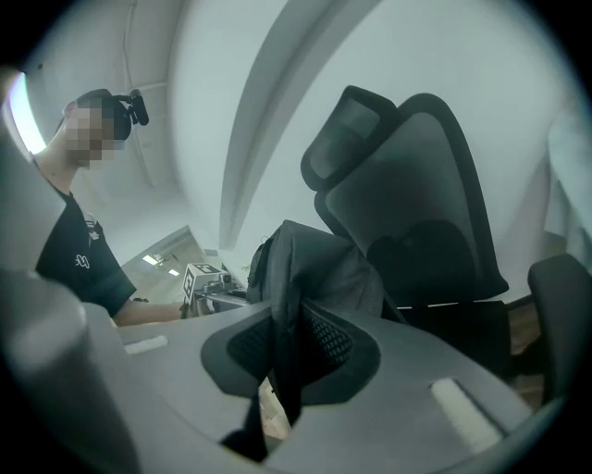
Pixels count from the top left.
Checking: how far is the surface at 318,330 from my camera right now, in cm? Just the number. 7.9
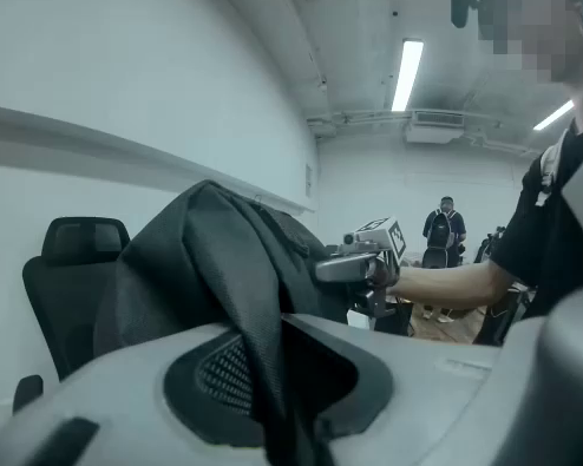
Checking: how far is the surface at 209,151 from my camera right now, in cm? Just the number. 99.2
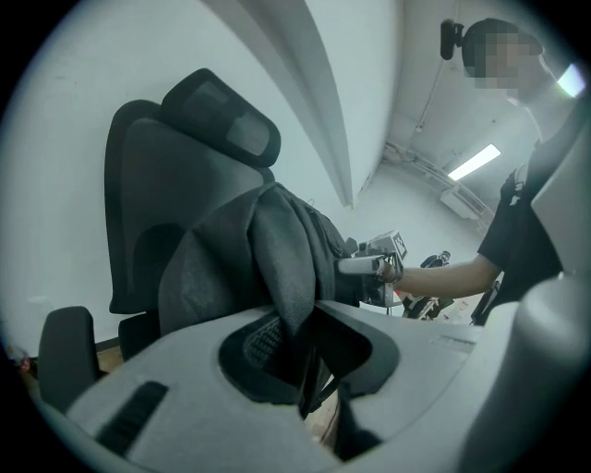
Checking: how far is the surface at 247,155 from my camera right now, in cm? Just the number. 40.5
